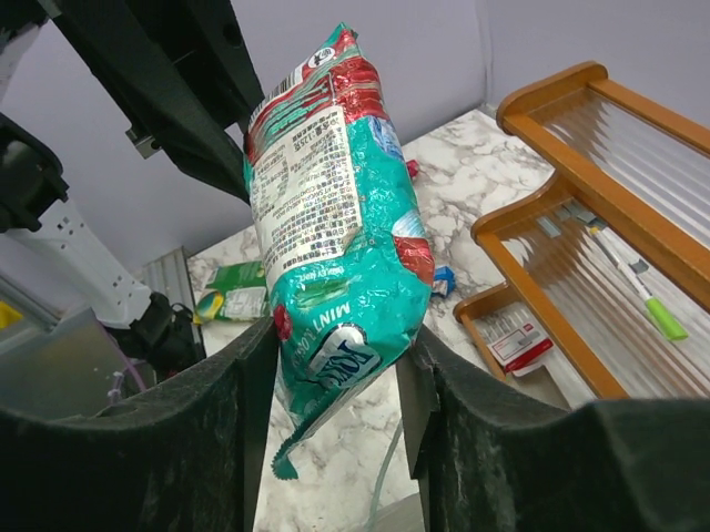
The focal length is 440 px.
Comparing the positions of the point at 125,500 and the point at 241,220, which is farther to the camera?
the point at 241,220

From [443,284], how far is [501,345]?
13.1cm

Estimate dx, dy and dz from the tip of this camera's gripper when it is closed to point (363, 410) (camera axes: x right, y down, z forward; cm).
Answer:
(1.5, 16.9, 42.2)

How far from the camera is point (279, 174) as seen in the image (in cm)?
15.7

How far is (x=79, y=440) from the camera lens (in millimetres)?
42

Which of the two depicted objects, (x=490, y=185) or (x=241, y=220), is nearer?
(x=490, y=185)

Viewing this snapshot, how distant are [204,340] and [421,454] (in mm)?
704

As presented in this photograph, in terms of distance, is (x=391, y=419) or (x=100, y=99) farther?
(x=100, y=99)

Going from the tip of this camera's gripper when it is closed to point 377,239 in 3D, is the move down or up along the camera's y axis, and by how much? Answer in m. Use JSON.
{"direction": "up", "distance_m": 0.026}

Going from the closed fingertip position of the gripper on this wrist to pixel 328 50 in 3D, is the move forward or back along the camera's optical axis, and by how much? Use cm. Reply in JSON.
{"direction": "forward", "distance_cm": 2.2}

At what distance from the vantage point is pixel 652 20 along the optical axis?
1.815 feet

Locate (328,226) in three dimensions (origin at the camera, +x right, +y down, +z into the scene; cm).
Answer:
(-0.8, -1.2, 13.0)

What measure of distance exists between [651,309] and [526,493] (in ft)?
1.345

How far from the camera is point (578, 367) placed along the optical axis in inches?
14.56

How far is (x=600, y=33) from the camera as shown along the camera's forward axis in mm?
633

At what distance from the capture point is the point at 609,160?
1.114 ft

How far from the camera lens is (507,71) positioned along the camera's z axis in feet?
2.883

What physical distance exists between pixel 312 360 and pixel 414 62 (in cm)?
87.9

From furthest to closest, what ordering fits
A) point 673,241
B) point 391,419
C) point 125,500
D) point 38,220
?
1. point 391,419
2. point 38,220
3. point 673,241
4. point 125,500

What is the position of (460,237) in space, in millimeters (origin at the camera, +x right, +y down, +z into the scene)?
(171, -50, 721)

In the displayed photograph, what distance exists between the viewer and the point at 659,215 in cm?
28.7

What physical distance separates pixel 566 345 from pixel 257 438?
347mm

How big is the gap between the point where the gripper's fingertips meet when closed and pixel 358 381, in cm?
3.3

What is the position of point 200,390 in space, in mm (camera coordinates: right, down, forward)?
(-29, 23, 82)

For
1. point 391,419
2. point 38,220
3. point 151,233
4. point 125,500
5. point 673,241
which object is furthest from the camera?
point 151,233

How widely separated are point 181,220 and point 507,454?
3.057 ft

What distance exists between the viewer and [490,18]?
0.845 m
